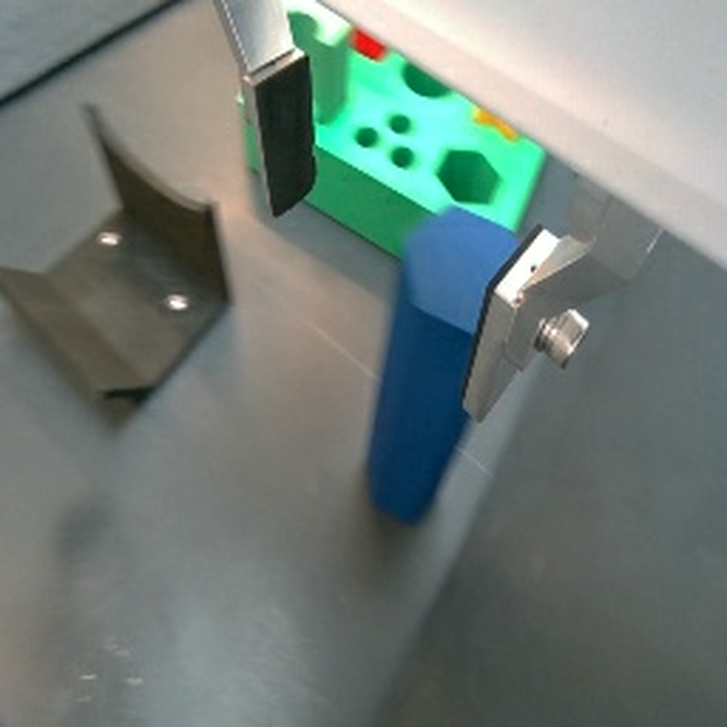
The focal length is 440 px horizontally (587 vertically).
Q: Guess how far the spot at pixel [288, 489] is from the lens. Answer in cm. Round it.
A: 28 cm
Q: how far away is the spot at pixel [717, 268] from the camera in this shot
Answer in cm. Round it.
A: 28 cm
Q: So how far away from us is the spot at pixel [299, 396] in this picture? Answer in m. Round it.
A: 0.31 m
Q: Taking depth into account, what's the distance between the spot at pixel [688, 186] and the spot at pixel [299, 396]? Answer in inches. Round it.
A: 10 in
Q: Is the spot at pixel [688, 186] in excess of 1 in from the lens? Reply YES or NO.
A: YES
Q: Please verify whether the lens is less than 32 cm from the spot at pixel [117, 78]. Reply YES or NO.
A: NO
